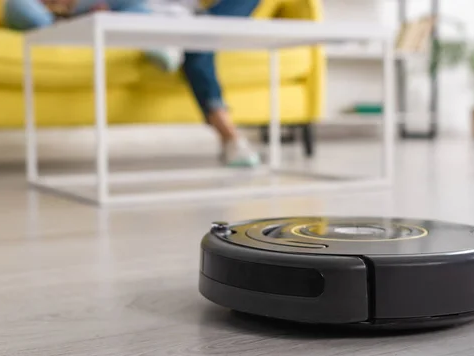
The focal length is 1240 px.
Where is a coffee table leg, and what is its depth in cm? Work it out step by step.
Location: (102, 116)
Opposite edges: (96, 24), (104, 202)
Span in the image = √((104 - 96)² + (202 - 24)²) = 178 px
Real span ≈ 40.1 cm
Distance from the camera = focal length · real span / span in the image = 1240 · 40.1 / 178 = 279.3 cm
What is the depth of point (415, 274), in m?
1.666
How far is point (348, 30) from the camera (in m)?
3.023
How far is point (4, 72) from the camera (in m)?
3.519
